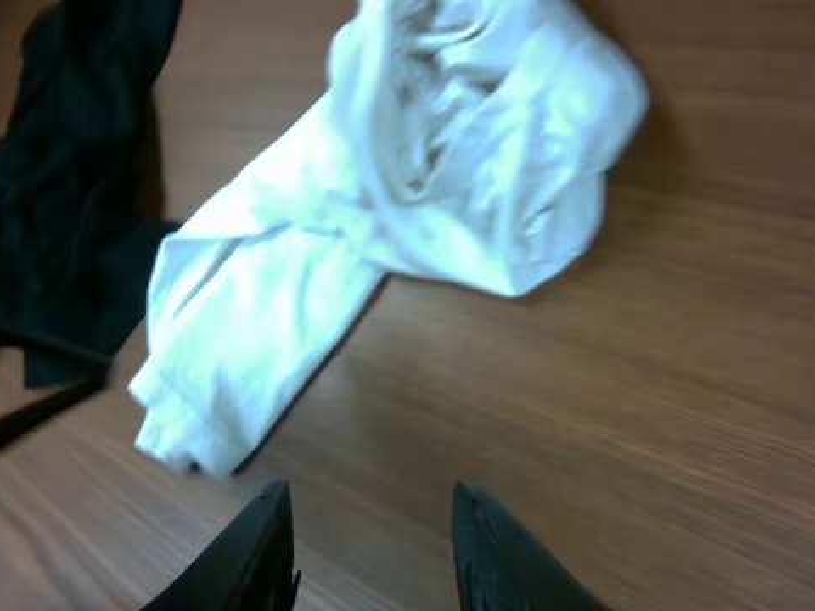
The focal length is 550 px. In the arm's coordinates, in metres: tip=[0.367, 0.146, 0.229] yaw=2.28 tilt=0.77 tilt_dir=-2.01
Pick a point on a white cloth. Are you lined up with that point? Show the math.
White cloth: at (430, 179)
Spot straight below the gripper: (544, 468)
Gap right in the image ≈ -0.044 m
Gap up in the image ≈ 0.156 m
Image right, in the arm's axes = (cos(yaw), sin(yaw)) = (cos(2.28), sin(2.28)) = (-0.651, 0.759)
Image up, in the arm's axes = (-sin(yaw), cos(yaw)) = (-0.759, -0.651)
Move = gap right × image right + gap up × image up = -0.044 × (-0.651, 0.759) + 0.156 × (-0.759, -0.651) = (-0.090, -0.135) m
Target = tip + move = (0.367, 0.146) + (-0.090, -0.135) = (0.277, 0.011) m
Distance to move = √((-0.090)² + (-0.135)²) = 0.162 m
Lined up (within 0.02 m)? 0.162 ≥ 0.02, so no
